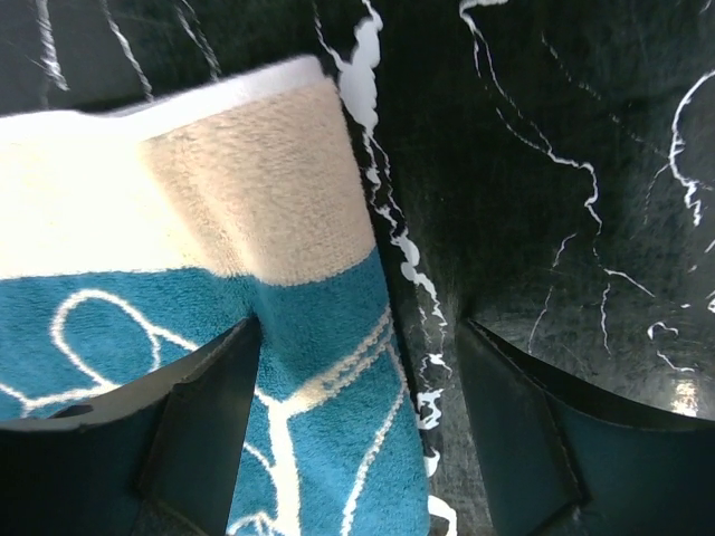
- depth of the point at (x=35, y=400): 18 cm
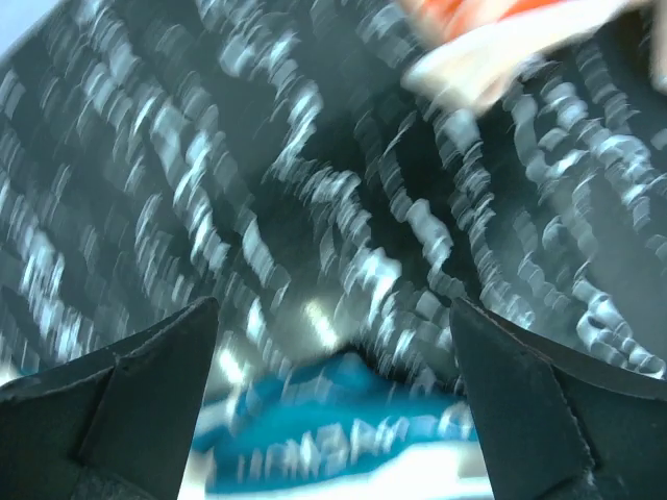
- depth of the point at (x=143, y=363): 9 cm
